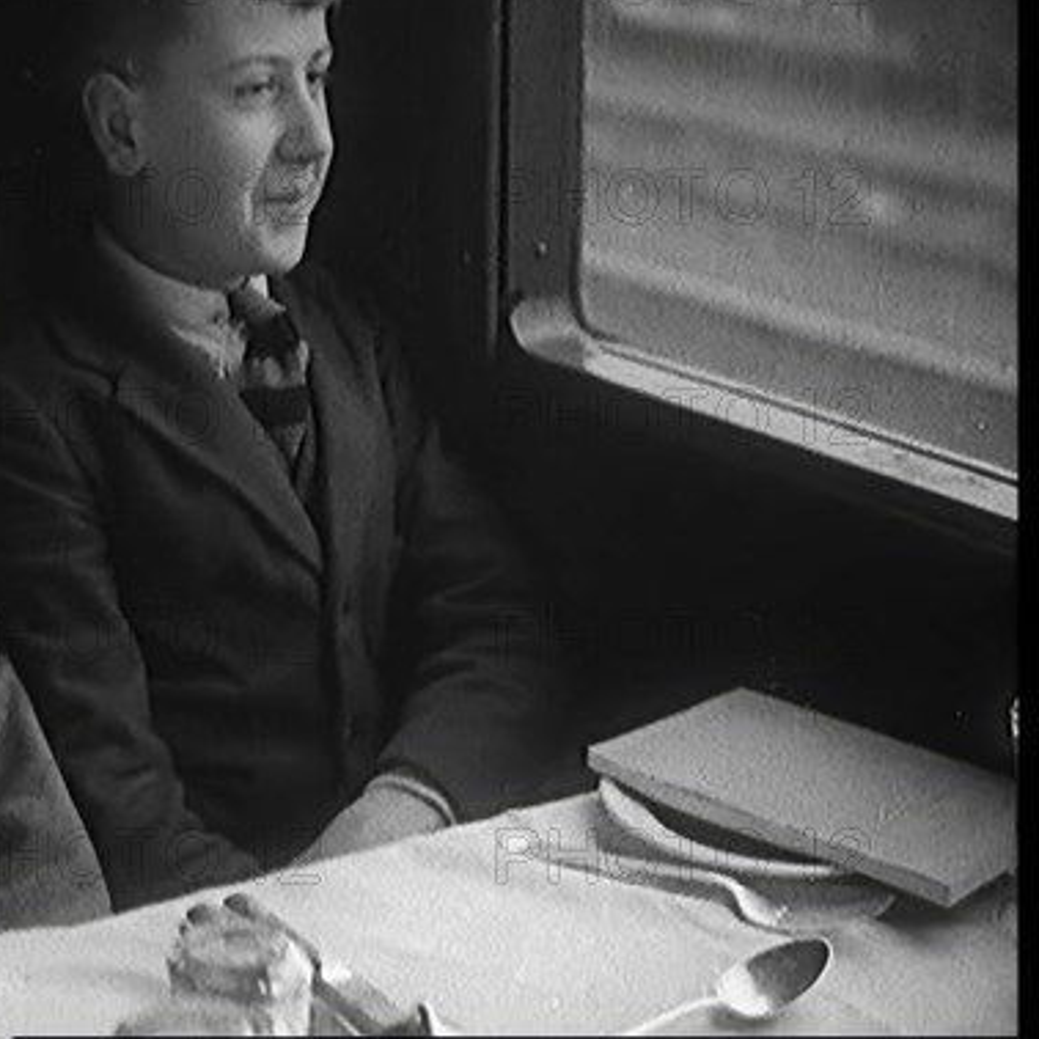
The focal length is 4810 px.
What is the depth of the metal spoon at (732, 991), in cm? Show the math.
Opposite edges: (620, 1031), (830, 944)
Actual size across the line of sight ≈ 11.3 cm
Size in the image = √((830 − 620)² + (1031 − 944)²) = 227 px
Depth = focal length × actual size / size in the image = 4810 × 11.3 / 227 = 239.4 cm
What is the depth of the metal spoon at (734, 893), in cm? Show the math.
Opposite edges: (532, 855), (893, 905)
Actual size across the line of sight ≈ 18.7 cm
Size in the image = √((893 − 532)² + (905 − 855)²) = 364 px
Depth = focal length × actual size / size in the image = 4810 × 18.7 / 364 = 247.1 cm
